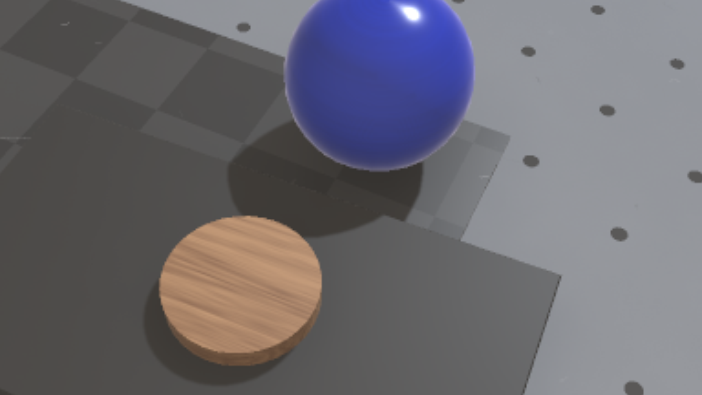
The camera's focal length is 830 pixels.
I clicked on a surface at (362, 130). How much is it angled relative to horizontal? 79°
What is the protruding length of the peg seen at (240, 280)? 7 millimetres
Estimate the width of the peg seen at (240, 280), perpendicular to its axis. 43 millimetres
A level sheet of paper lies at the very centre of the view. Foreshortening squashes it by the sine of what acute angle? 52°
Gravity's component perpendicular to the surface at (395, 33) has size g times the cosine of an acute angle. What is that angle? 23°
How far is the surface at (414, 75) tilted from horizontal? 50°
